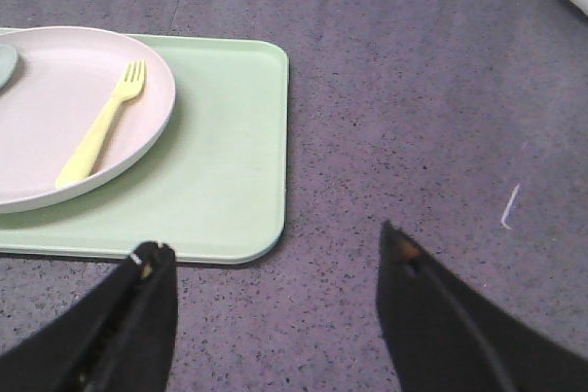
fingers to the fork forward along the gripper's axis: 9.1 inches.
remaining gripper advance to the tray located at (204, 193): 8.9 inches.
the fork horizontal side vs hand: Left.
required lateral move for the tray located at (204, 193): Left.
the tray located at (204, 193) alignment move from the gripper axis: 1.9 inches to the left, 3.8 inches down.
